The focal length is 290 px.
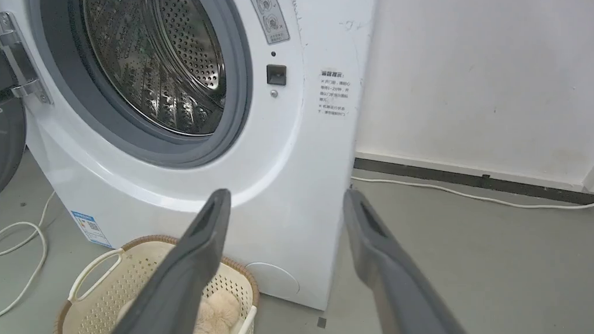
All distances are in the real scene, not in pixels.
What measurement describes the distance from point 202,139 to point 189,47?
0.490ft

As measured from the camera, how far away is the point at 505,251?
0.718 meters

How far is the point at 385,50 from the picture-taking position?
29.86 inches

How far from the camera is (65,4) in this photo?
0.391m

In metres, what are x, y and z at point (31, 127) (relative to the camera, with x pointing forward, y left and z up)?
(0.468, 0.476, 0.072)

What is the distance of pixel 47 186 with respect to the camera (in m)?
0.885

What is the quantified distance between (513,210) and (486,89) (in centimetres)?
35.8

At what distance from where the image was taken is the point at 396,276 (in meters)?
0.074

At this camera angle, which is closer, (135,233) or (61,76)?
(61,76)

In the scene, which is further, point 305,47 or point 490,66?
point 490,66

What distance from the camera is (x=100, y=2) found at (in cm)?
42.2

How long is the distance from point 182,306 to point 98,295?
0.560 m

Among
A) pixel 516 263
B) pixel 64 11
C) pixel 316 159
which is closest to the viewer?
pixel 316 159

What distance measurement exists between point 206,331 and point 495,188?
2.916ft

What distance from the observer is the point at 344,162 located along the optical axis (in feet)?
1.123

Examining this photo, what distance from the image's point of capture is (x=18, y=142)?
0.433 meters

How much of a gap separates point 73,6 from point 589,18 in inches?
38.95

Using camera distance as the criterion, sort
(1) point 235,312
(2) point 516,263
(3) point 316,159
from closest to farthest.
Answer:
(3) point 316,159 < (1) point 235,312 < (2) point 516,263

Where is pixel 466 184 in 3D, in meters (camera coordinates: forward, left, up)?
(0.899, -0.519, -0.055)

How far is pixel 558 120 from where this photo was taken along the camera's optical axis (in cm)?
74.9

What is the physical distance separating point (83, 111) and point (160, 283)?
19.74 inches

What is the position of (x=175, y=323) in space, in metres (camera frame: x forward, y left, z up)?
(0.058, 0.026, -0.034)

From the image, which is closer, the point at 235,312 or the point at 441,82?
the point at 235,312
